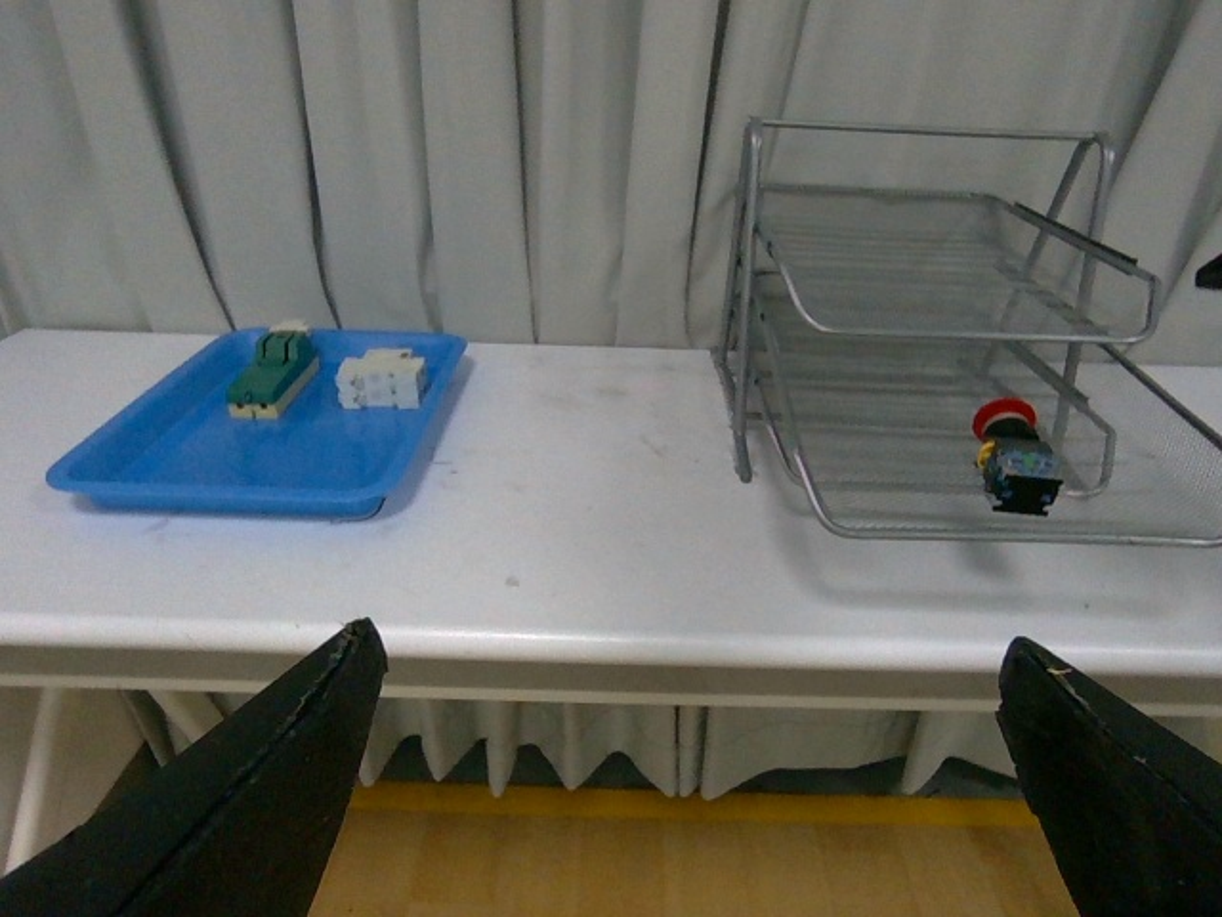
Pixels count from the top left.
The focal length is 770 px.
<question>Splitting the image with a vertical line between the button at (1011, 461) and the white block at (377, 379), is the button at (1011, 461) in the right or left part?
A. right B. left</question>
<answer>A.</answer>
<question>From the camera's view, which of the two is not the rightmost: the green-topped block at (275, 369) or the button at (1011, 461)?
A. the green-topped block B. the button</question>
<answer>A.</answer>
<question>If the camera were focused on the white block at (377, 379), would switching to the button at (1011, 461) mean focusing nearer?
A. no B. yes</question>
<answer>B.</answer>
